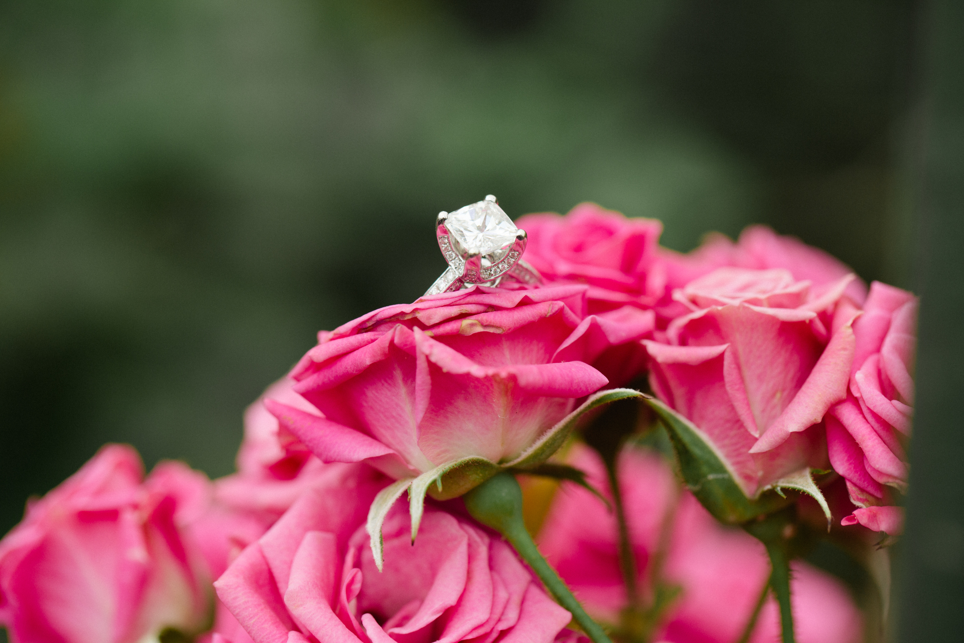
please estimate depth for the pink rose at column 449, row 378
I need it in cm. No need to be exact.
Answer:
9 cm
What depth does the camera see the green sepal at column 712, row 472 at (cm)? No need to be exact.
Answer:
10 cm
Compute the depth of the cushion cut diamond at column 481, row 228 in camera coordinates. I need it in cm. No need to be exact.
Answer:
10 cm
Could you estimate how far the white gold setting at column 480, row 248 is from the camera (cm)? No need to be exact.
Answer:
10 cm
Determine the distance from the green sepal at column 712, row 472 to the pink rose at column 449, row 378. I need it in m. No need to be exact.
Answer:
0.03 m
